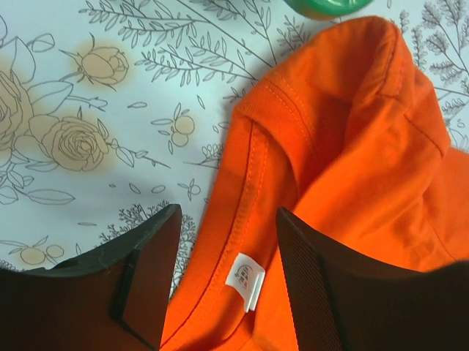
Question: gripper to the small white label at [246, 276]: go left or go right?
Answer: right

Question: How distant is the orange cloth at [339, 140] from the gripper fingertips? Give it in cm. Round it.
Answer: 7 cm

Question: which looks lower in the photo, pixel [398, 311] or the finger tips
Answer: pixel [398, 311]

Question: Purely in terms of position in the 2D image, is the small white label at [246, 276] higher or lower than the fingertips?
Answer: lower

